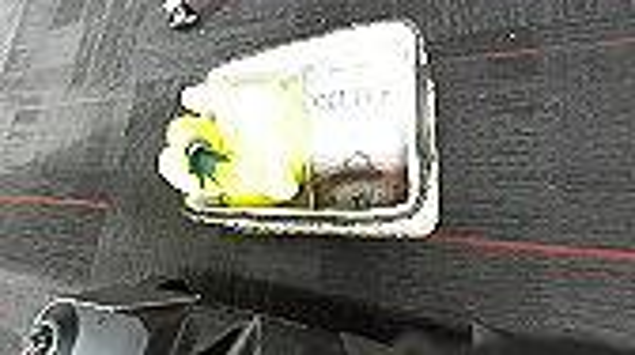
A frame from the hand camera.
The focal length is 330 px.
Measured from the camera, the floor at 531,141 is 52.4 centimetres away.
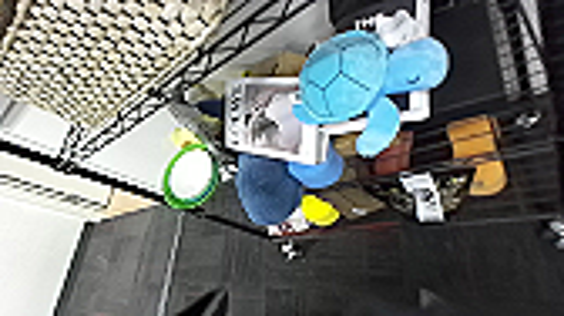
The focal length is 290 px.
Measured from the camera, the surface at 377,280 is 108.3 centimetres away.
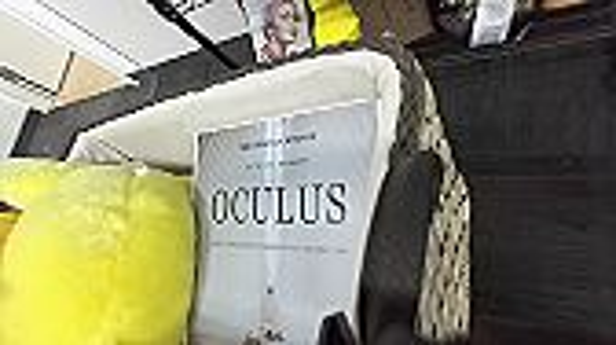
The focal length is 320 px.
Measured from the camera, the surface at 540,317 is 66.8 centimetres away.
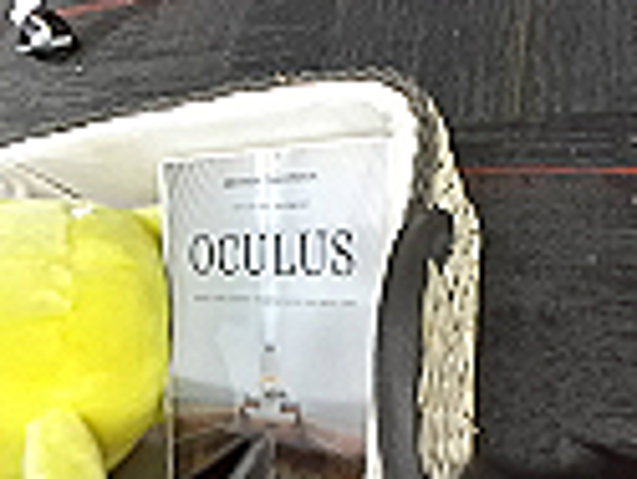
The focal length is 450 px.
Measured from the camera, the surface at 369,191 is 25.2 centimetres away.
